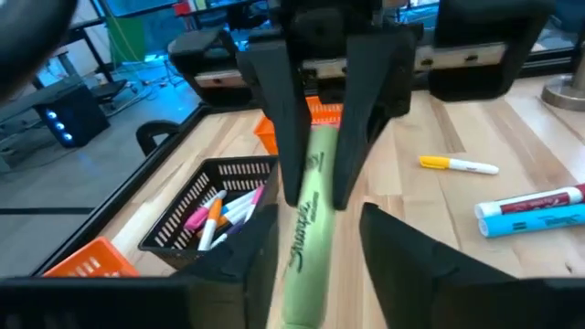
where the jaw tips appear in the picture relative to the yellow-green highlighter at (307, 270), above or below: above
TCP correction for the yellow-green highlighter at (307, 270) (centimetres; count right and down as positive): -0.5, +1.7
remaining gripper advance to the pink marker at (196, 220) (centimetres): 20.7
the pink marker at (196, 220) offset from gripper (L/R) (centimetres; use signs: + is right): -12.6
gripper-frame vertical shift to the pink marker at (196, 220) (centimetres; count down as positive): +12.1
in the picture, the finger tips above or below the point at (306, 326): above
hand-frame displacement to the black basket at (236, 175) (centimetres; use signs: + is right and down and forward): -8.9, +9.0, +27.4
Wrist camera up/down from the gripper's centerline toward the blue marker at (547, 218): down
